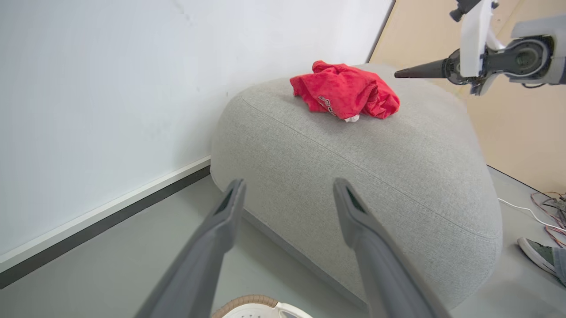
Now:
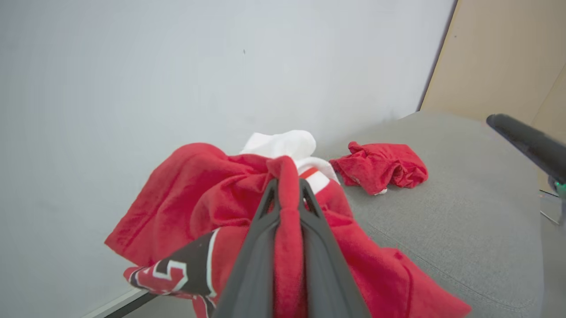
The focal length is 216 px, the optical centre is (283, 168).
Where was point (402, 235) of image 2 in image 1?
[378, 166]
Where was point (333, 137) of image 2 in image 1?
[286, 73]
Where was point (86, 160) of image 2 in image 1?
out of view
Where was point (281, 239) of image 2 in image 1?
moved
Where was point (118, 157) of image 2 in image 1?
out of view
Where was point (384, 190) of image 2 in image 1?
[357, 116]
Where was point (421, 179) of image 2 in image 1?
[393, 109]
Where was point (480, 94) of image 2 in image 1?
[422, 56]
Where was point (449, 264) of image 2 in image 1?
[429, 196]
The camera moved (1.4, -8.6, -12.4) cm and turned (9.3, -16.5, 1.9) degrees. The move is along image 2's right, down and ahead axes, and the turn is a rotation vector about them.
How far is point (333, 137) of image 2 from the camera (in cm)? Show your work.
Same point in image 1: (286, 73)
Lens distortion: small
Without the rotation = (286, 73) rotated by (-9.3, 16.5, -1.9) degrees = (346, 108)
Shift in y = 108 − 137 = -29 px
Pixels from centre = 108 − 168 = -60 px
Depth = (focal length × move down − pixels from centre × move ahead) / shift = (216 × (-8.6) − (-60) × (-12.4)) / (-29) = (-1857.6 − 744) / (-29) = -2601.6 / (-29) = 89.7 cm
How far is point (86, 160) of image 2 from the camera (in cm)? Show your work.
Same point in image 1: out of view, so can't triangulate
Depth by eye ≈ 36.6 cm
